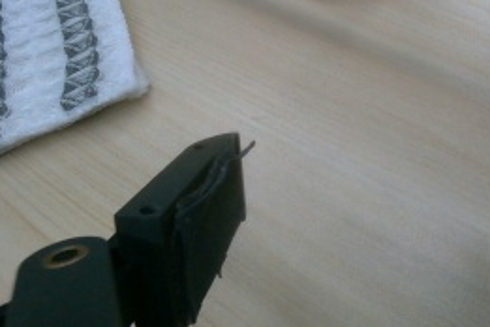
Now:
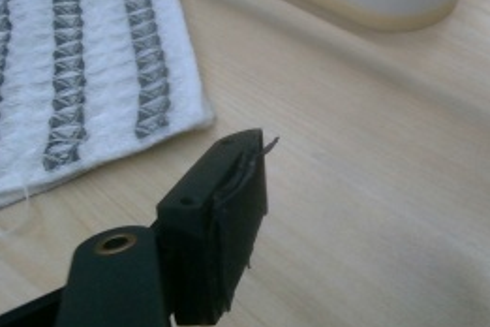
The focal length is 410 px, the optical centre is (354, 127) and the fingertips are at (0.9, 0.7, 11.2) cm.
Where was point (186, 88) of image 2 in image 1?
[117, 56]
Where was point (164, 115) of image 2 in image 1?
[92, 85]
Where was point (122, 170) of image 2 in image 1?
[49, 144]
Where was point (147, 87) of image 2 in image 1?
[74, 57]
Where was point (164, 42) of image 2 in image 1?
[92, 9]
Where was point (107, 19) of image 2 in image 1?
out of view
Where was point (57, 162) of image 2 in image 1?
out of view
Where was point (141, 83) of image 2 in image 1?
[68, 54]
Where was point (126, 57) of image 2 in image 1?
[51, 27]
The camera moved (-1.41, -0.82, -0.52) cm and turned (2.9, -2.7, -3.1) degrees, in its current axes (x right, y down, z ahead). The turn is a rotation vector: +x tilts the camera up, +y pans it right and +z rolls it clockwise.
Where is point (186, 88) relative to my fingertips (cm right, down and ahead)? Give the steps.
Match in image 1: (117, 56)
Lens distortion: small
Corrected for the turn = (117, 56) rotated by (-2.9, 2.7, 3.1) degrees = (147, 67)
Disparity in x = 147 − 186 = -39 px
Pixels from centre = 147 − 354 = -207 px
Depth = (focal length × move right − pixels from centre × move ahead) / disparity = (410 × (-1.41) − (-207) × (-0.52)) / (-39) = (-578.1 − 107.64) / (-39) = -685.74 / (-39) = 17.6 cm
Right of the camera = (x − centre x) × depth / focal length = (186 − 354) × 17.6 / 410 = -7.2 cm
Down from the camera = (y − centre y) × depth / focal length = (88 − 127) × 17.6 / 410 = -1.7 cm
Offset = (right, down, depth) − fingertips = (-7.2, -1.7, 17.6) − (0.9, 0.7, 11.2) = (-8.1, -2.4, 6.4) cm
Would the fingertips close on that exact spot? no
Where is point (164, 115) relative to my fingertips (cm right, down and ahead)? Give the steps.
Match in image 1: (92, 85)
Lens distortion: small
Corrected for the turn = (92, 85) rotated by (-2.9, 2.7, 3.1) degrees = (122, 94)
Disparity in x = 122 − 164 = -42 px
Pixels from centre = 122 − 354 = -232 px
Depth = (focal length × move right − pixels from centre × move ahead) / disparity = (410 × (-1.41) − (-232) × (-0.52)) / (-42) = (-578.1 − 120.64) / (-42) = -698.74 / (-42) = 16.6 cm
Right of the camera = (x − centre x) × depth / focal length = (164 − 354) × 16.6 / 410 = -7.7 cm
Down from the camera = (y − centre y) × depth / focal length = (115 − 127) × 16.6 / 410 = -0.5 cm
Offset = (right, down, depth) − fingertips = (-7.7, -0.5, 16.6) − (0.9, 0.7, 11.2) = (-8.6, -1.2, 5.4) cm
Would the fingertips close on that exact spot? no
